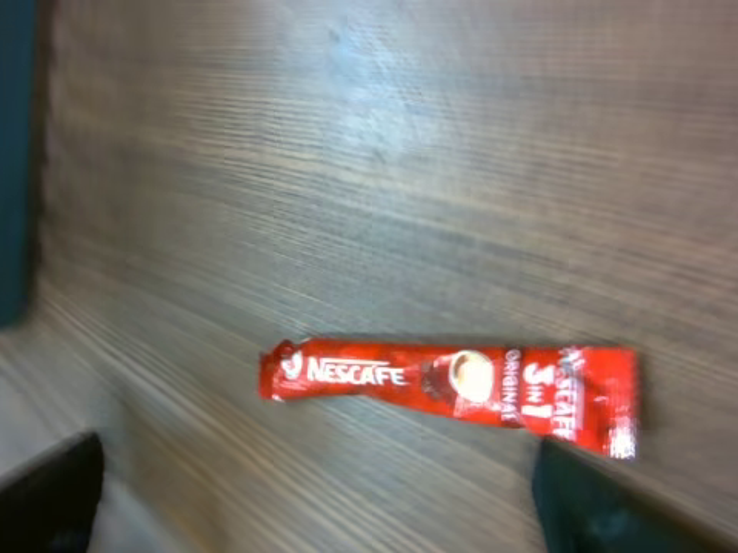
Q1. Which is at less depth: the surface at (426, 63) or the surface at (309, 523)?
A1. surface at (426, 63)

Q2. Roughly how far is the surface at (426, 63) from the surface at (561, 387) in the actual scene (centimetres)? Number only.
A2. 12.9

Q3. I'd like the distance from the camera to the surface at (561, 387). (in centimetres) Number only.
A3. 17.3

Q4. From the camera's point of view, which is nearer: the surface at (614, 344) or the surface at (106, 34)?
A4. surface at (614, 344)

